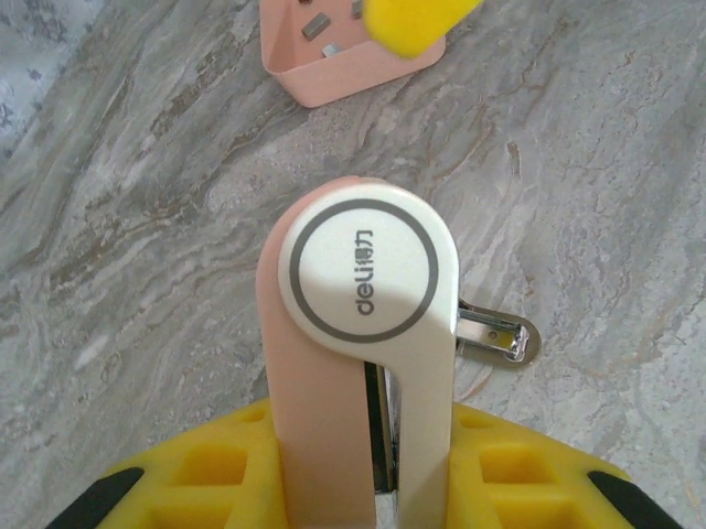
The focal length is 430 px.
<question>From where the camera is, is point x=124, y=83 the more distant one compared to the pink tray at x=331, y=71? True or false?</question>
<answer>True</answer>
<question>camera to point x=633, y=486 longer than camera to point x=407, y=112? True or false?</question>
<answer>False</answer>
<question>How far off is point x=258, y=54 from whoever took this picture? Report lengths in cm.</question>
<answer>37.9</answer>
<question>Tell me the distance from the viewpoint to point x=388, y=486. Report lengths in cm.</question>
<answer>6.3</answer>
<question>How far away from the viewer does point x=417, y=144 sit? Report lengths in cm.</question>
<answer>28.7</answer>
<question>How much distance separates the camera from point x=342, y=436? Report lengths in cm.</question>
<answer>7.0</answer>
